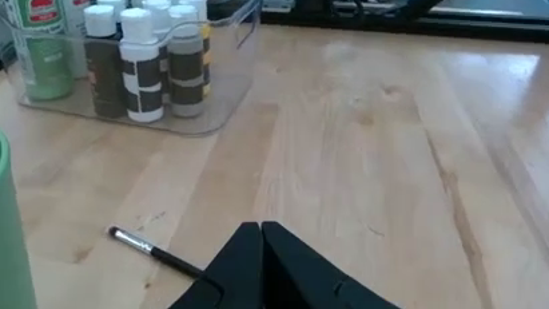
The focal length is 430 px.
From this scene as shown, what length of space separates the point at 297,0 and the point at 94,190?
491 millimetres

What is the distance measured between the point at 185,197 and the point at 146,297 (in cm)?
9.2

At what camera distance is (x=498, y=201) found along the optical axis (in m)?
0.337

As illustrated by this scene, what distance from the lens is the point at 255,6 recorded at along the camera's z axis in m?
0.406

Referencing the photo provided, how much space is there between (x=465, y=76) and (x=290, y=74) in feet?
0.672

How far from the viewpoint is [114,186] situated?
318 millimetres

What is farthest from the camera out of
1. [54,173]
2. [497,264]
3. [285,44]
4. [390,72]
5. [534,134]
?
[285,44]

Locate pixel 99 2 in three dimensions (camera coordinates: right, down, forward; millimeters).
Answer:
(-159, -139, 377)

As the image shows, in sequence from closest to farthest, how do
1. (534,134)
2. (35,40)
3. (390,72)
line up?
(35,40), (534,134), (390,72)

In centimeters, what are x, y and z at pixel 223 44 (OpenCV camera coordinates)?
(-4.3, -9.2, 36.2)

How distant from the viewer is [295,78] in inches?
20.18

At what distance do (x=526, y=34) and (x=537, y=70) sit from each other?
117 millimetres

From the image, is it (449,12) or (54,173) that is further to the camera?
(449,12)

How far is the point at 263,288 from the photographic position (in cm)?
8.1

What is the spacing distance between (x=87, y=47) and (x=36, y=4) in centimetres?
7.0

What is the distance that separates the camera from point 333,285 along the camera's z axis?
72 millimetres

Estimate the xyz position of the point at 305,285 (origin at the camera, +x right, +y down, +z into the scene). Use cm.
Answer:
(0.5, 2.2, 7.2)

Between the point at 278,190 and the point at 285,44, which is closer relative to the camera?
the point at 278,190

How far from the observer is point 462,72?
0.552 meters

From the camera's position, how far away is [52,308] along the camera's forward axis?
0.730 feet

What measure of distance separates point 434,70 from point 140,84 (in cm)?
35.9

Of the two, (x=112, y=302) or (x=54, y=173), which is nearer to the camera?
(x=112, y=302)

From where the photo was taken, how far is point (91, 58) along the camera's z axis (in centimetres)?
37.0
